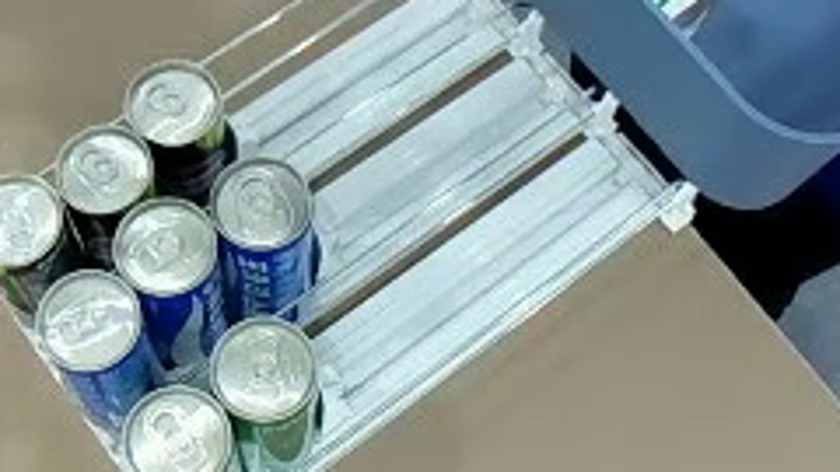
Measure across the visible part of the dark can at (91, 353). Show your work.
Physical size ≈ 4.6 cm
Edges: (62, 373), (141, 320)
Size in the image = sqrt((141 - 62)^2 + (373 - 320)^2) = 95 px
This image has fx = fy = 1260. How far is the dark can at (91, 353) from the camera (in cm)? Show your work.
Distance = focal length * physical size / size in the image = 1260 * 4.6 / 95 = 61.0 cm
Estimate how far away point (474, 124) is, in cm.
80.3
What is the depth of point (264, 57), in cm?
81.7
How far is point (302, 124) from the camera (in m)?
0.797
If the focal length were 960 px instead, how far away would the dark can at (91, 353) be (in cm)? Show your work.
Distance = focal length * physical size / size in the image = 960 * 4.6 / 95 = 46.5 cm
